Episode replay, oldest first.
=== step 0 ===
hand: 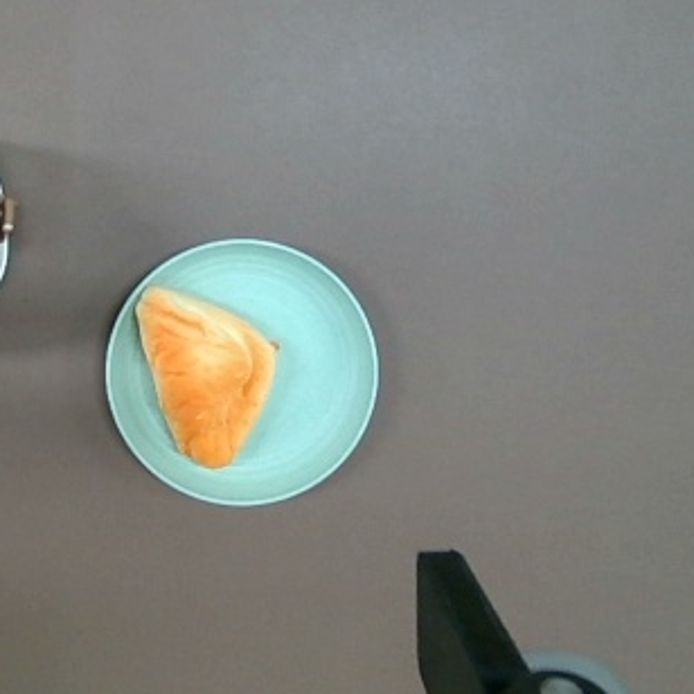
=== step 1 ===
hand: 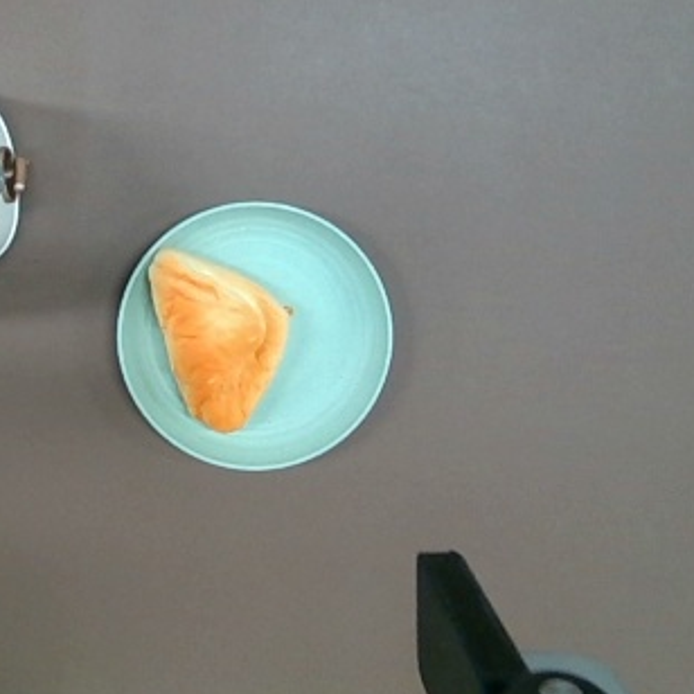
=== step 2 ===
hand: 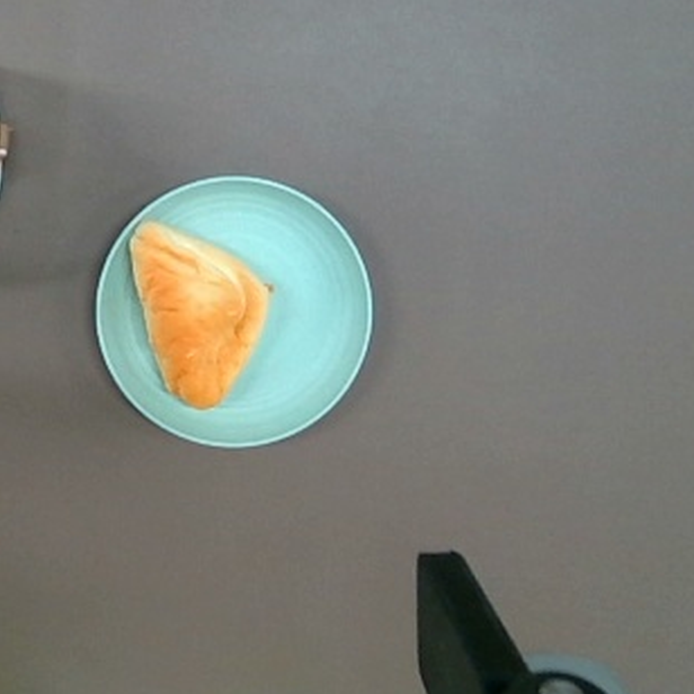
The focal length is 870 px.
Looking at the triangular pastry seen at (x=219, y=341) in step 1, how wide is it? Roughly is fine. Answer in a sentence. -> For the triangular pastry seen at (x=219, y=341) in step 1, the width is 10 cm.
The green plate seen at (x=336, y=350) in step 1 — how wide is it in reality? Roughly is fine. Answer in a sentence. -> Width-wise, the green plate seen at (x=336, y=350) in step 1 comes in at 20 cm.
